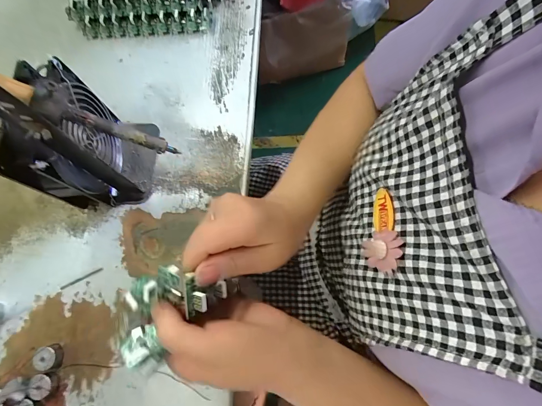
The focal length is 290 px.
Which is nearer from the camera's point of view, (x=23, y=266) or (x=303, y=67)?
(x=23, y=266)

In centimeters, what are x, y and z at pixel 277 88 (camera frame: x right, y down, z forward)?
(2.2, -44.1, 114.4)

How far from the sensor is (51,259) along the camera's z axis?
33.7 cm

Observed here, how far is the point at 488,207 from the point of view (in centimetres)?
17.3

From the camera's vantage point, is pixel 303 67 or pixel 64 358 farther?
pixel 303 67

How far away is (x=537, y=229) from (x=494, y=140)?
61 millimetres

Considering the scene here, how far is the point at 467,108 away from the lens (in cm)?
19.7

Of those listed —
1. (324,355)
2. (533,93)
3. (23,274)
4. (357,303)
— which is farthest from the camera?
(23,274)

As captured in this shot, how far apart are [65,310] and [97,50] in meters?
0.37

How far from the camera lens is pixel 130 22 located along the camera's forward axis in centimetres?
42.7

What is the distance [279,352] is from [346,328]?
234 millimetres

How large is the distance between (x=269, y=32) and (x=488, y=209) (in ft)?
3.27

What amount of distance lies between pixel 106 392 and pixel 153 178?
0.24 m

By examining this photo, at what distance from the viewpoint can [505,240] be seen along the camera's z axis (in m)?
0.16

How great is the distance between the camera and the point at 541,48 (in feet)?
0.55

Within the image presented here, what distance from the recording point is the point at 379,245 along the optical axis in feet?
0.75

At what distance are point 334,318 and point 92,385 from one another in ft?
0.99

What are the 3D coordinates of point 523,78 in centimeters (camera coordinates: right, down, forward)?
(14.2, -7.0, 17.3)

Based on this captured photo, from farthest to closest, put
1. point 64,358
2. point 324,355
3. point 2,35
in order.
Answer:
point 2,35 > point 64,358 > point 324,355

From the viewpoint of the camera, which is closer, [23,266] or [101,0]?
[23,266]

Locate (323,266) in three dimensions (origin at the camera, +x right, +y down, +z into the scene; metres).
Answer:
(0.074, 0.091, 0.419)

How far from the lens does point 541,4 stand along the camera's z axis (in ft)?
0.57

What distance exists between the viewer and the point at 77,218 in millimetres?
351
